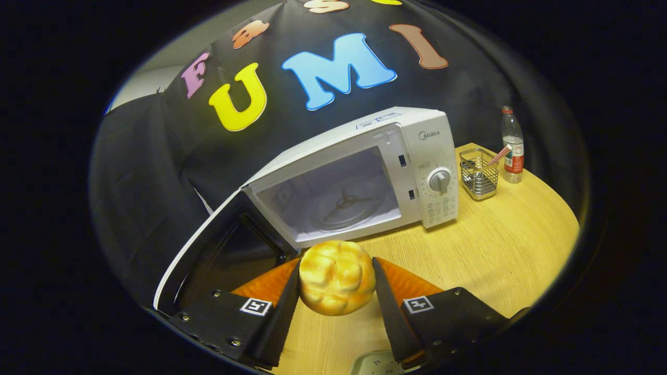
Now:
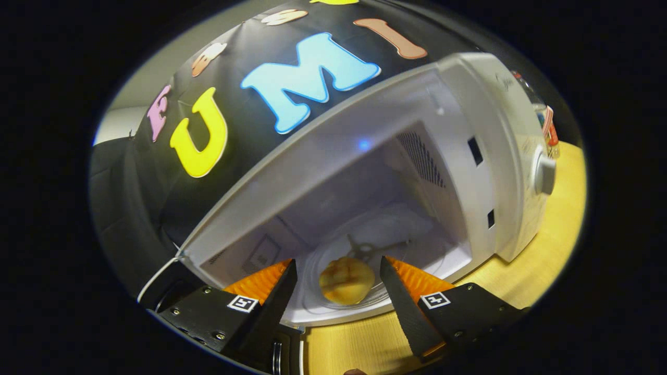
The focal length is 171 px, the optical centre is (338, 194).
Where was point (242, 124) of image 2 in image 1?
[279, 96]
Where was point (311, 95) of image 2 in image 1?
[337, 86]
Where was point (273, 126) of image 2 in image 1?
[304, 103]
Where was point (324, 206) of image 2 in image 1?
[329, 166]
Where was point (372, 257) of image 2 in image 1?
[353, 204]
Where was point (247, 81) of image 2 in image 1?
[288, 64]
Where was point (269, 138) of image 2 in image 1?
[299, 111]
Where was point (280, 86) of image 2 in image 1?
[315, 74]
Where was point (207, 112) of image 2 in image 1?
[249, 83]
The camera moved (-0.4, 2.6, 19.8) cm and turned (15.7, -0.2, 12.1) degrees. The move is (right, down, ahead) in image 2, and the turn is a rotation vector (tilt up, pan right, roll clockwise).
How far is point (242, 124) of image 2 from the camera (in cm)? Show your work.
Match in image 1: (279, 96)
Lens distortion: too large to triangulate
Depth by eye: about 39.3 cm
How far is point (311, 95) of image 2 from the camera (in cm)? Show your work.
Match in image 1: (337, 86)
Lens distortion: too large to triangulate
Depth by eye: about 37.0 cm
